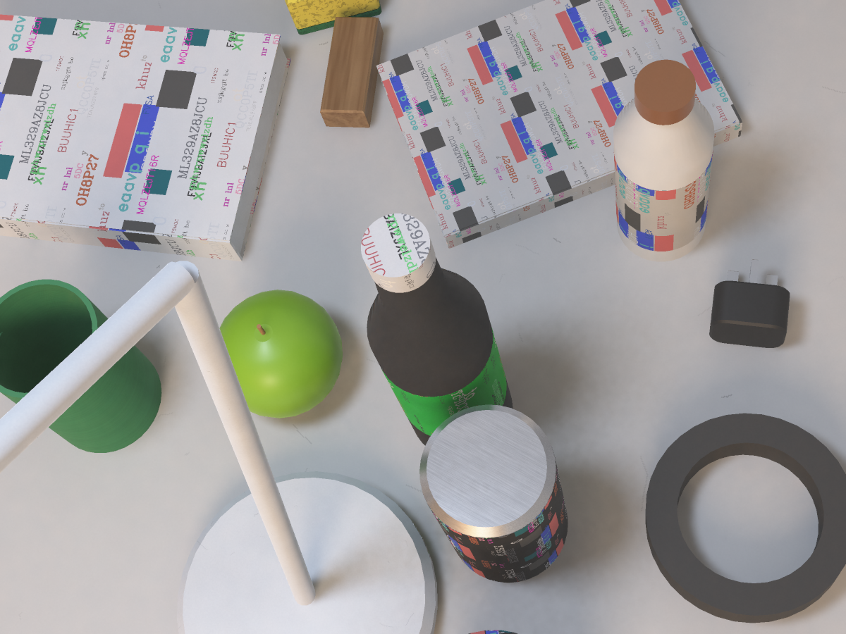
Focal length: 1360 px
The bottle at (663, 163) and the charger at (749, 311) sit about 10.7 centimetres from each other.
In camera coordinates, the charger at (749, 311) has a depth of 75.3 centimetres.
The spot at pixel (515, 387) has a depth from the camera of 79.3 centimetres.
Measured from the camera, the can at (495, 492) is 64.7 centimetres away.
